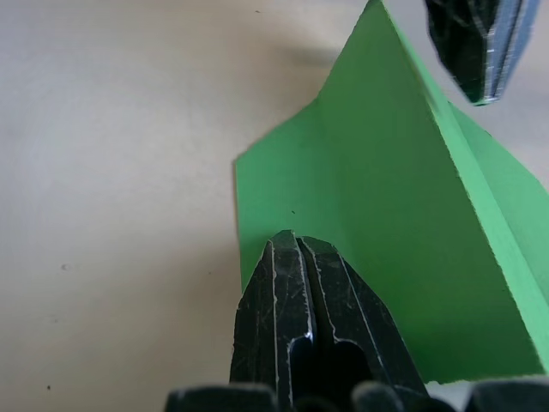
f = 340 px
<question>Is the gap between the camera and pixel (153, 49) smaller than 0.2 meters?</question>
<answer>Yep.</answer>
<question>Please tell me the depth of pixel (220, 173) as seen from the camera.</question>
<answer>0.119 meters.</answer>
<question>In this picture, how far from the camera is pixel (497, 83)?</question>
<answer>0.098 meters.</answer>
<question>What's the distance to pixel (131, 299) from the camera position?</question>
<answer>0.093 meters.</answer>
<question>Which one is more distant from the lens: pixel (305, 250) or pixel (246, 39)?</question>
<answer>Pixel (246, 39).</answer>
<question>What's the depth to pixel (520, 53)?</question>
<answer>0.097 meters.</answer>
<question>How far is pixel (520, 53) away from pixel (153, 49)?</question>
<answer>0.132 meters.</answer>
